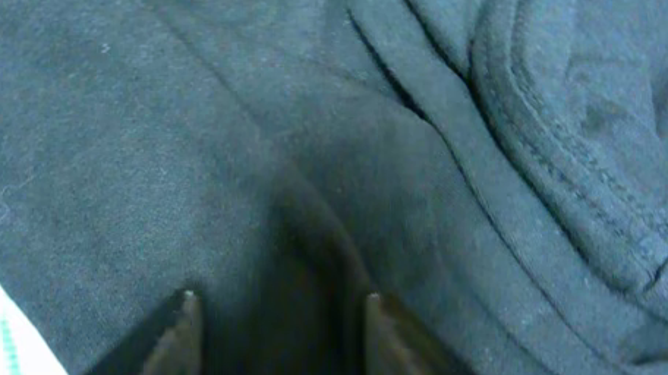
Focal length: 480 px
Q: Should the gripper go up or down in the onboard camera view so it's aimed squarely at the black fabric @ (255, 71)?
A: Up
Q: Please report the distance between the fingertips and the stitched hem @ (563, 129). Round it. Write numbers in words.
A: Three inches
